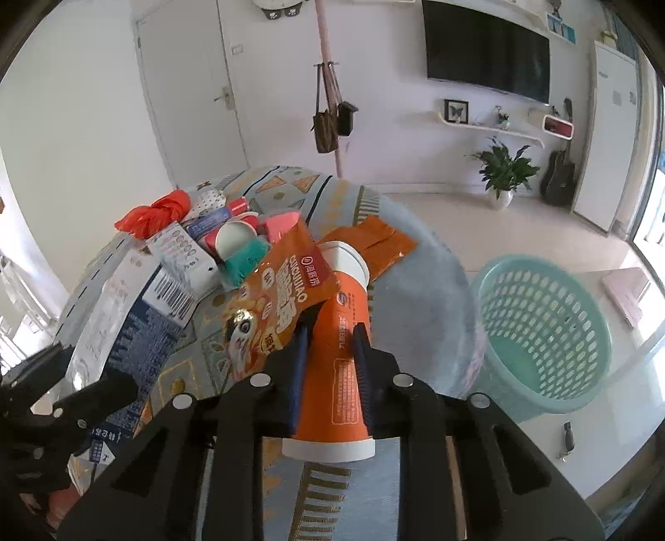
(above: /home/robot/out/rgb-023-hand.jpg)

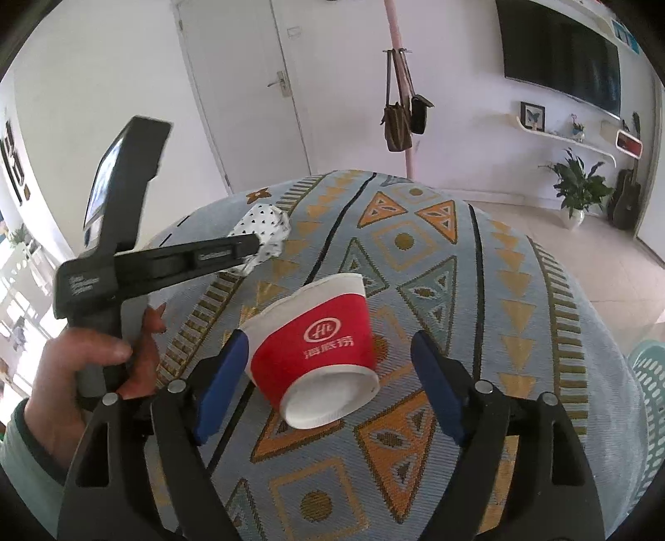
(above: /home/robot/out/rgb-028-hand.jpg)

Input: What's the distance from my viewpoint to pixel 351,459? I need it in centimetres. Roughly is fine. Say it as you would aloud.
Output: eleven centimetres
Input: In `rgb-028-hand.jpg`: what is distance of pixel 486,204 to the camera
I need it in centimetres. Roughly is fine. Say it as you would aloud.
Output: one hundred fifty-two centimetres
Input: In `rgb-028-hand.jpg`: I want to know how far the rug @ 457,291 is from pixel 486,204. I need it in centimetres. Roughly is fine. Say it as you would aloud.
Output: one hundred seventy-four centimetres
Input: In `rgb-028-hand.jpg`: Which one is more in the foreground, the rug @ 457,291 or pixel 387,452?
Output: pixel 387,452
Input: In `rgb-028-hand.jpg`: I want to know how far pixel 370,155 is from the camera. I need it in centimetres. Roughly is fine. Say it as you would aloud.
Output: one hundred sixty-one centimetres
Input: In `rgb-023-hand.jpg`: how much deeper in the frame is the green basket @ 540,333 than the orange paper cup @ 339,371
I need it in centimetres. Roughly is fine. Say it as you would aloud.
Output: twenty-seven centimetres
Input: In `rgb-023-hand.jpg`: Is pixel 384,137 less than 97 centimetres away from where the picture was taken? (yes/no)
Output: no
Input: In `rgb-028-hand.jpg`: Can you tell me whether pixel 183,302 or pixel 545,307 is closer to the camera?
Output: pixel 545,307
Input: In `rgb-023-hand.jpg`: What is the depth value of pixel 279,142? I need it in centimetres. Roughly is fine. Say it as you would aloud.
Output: one hundred seventy-three centimetres
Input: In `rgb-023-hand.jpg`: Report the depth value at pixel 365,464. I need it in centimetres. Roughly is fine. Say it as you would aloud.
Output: thirteen centimetres
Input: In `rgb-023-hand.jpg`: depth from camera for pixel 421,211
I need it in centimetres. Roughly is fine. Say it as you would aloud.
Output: one hundred sixty-eight centimetres
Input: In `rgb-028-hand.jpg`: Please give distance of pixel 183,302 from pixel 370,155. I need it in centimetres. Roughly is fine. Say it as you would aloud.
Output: one hundred sixty-seven centimetres
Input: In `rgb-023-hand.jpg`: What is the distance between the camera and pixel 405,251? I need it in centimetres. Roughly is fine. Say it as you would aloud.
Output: twenty-six centimetres
